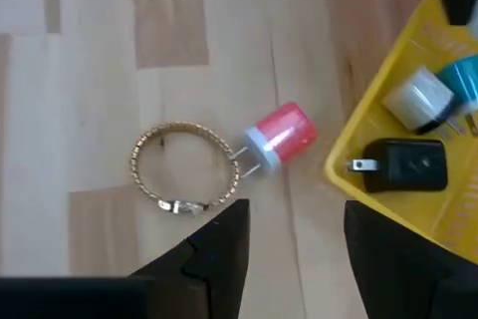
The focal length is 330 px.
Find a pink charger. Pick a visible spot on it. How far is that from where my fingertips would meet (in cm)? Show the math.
Where the fingertips would meet: at (299, 214), depth ≈ 10.9 cm
Pink charger: at (283, 133), depth ≈ 18.3 cm
Ahead = object depth - fingertip depth = 18.3 - 10.9 = 7.4 cm
Right of the fingertips ≈ -0.2 cm
Down from the fingertips ≈ -3.3 cm
Total distance = √(ahead² + right² + down²) = √(7.4² + (-0.2)² + (-3.3)²) = 8.1 cm
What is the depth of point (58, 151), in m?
0.191
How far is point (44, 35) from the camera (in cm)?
20.0
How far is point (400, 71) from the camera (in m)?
0.229
